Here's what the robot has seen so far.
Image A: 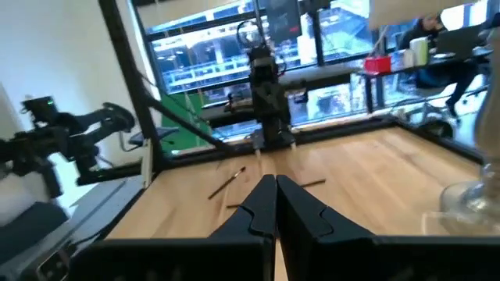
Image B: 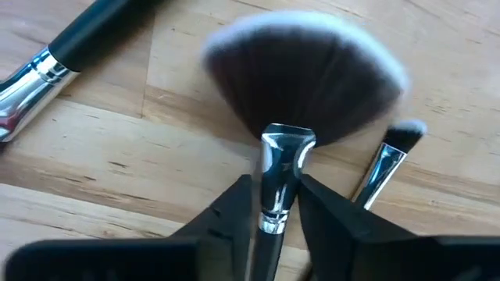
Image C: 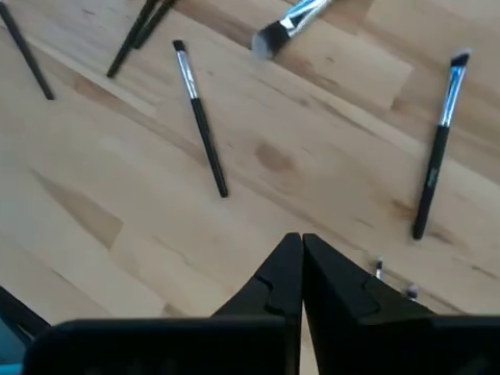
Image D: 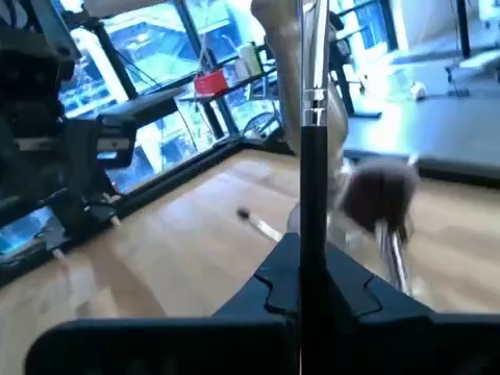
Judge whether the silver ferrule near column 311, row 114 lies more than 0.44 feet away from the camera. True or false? false
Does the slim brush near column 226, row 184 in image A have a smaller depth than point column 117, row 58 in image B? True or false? false
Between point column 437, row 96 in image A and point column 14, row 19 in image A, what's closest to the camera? point column 14, row 19 in image A
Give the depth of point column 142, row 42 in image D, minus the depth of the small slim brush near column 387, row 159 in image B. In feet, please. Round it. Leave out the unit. 11
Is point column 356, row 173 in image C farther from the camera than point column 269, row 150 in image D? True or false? false
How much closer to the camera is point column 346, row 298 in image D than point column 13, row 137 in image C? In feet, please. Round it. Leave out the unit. 1
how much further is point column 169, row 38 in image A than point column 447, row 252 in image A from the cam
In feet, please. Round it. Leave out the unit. 11
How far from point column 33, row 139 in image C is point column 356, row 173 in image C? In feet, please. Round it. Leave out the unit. 1
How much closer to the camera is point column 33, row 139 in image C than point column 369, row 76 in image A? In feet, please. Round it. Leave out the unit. 7
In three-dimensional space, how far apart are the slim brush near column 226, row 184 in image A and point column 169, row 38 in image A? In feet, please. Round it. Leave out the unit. 11
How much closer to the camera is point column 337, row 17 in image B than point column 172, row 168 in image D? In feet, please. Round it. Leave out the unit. 2
